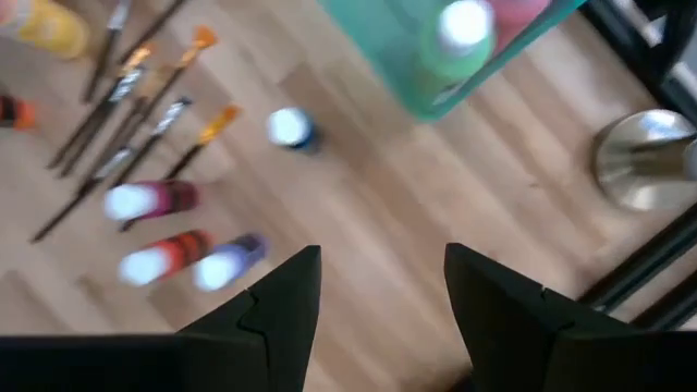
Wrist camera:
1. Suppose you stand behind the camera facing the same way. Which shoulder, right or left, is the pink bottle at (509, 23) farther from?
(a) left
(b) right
a
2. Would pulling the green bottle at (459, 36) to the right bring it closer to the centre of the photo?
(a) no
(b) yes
a
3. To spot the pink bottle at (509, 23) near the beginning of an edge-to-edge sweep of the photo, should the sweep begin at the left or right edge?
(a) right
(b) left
a
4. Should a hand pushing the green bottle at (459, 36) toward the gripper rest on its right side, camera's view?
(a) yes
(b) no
a
